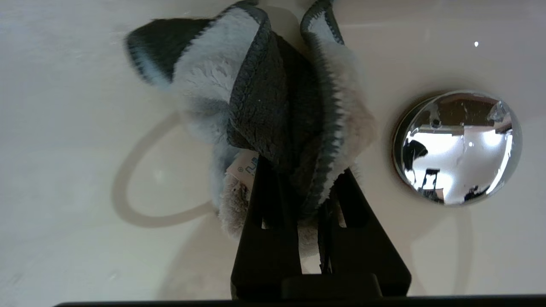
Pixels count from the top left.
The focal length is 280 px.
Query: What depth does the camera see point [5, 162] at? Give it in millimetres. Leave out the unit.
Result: 145
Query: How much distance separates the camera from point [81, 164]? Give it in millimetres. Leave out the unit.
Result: 152
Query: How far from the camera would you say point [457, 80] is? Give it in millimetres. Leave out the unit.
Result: 149
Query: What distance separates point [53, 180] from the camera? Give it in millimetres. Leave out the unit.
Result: 151
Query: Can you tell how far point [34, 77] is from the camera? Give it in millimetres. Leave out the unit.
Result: 143
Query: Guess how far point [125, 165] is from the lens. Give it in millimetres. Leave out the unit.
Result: 153
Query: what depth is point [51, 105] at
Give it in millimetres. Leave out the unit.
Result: 146
